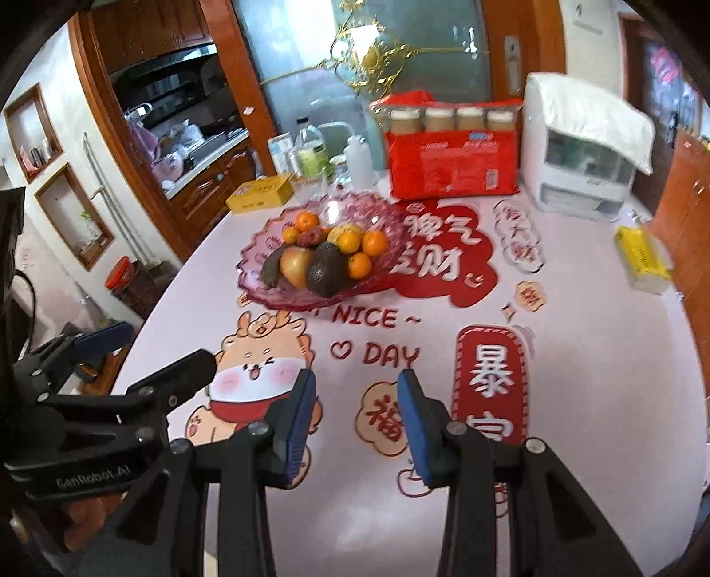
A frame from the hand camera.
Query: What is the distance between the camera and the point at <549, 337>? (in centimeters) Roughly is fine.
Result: Looks like 30 cm.
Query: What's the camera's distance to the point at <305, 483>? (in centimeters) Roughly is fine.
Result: 26 cm or so.
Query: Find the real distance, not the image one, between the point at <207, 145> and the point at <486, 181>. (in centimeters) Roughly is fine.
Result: Approximately 165 cm.
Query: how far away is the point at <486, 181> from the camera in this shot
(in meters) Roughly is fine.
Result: Close to 0.48 m.
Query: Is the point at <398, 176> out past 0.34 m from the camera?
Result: yep
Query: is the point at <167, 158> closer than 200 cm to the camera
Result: yep
